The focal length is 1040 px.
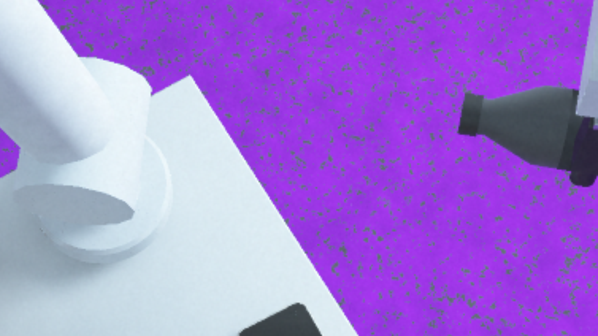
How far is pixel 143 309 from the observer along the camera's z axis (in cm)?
93.1

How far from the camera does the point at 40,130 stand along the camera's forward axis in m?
0.723

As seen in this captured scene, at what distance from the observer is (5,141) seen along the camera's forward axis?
5.986 ft

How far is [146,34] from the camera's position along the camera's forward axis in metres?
1.914

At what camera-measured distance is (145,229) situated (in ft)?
3.025

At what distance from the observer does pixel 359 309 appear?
1.751 metres
